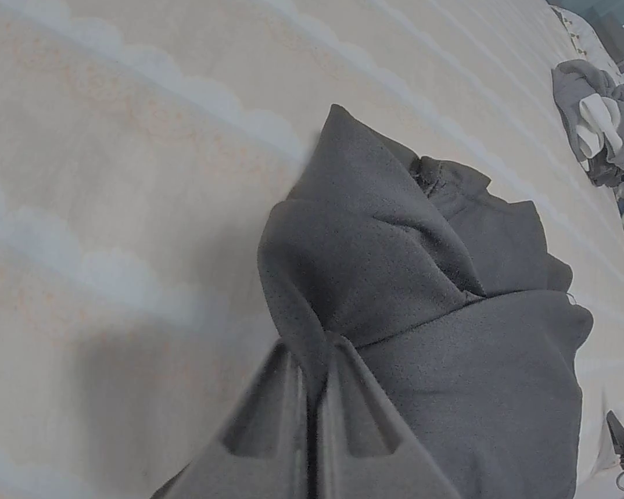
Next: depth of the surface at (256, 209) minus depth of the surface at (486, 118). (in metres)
-0.100 m
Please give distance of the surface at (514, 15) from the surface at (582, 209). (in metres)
0.370 m
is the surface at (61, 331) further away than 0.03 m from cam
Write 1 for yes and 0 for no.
1
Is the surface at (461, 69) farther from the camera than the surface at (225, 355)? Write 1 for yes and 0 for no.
1
